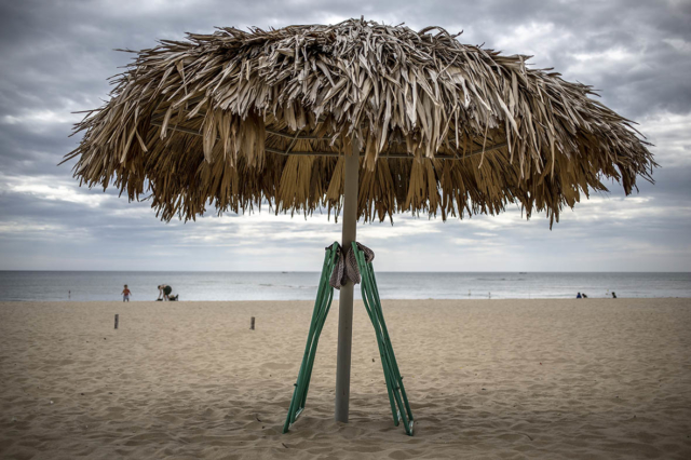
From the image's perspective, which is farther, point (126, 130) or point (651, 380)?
point (651, 380)

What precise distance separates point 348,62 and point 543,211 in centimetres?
196

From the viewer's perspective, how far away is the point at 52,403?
12.4ft

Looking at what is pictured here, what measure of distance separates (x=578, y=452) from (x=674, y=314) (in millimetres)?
10702

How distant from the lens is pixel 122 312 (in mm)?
12055

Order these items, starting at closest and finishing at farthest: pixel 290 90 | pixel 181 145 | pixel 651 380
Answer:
1. pixel 290 90
2. pixel 181 145
3. pixel 651 380

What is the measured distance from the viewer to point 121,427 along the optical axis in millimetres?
3197

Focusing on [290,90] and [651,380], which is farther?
[651,380]

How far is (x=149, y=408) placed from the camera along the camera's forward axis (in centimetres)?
369

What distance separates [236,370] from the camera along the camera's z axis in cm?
527

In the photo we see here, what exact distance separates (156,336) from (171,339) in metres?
0.50

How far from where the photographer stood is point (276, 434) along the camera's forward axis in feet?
9.69

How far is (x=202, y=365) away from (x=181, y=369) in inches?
12.1

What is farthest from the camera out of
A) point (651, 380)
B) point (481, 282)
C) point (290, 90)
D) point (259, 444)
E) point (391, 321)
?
point (481, 282)

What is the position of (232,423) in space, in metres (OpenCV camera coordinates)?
(-0.83, 1.43, 3.25)

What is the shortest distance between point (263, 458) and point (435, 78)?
2288mm

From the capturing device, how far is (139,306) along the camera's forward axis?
14.5 metres

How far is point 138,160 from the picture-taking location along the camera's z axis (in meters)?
2.76

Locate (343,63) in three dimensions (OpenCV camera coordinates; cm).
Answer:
(-1, -86, 226)

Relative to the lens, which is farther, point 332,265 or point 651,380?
point 651,380

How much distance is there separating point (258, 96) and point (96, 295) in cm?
3448

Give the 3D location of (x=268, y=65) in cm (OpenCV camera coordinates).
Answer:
(-39, -83, 223)

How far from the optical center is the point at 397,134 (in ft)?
7.12
